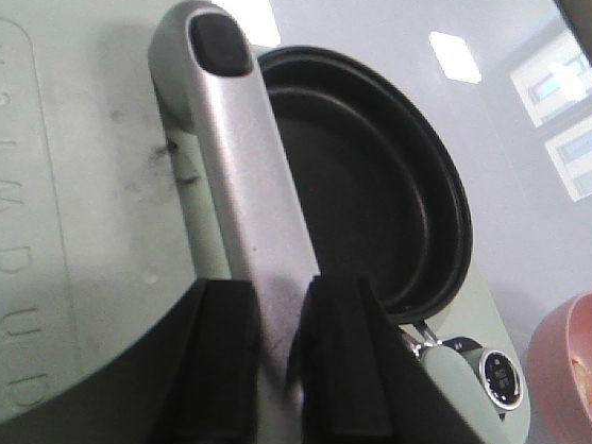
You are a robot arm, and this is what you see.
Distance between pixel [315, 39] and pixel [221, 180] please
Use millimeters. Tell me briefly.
302 mm

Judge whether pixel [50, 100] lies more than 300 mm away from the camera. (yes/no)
No.

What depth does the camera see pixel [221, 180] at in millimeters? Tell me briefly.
Roughly 128 mm.

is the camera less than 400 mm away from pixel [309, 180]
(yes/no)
Yes.

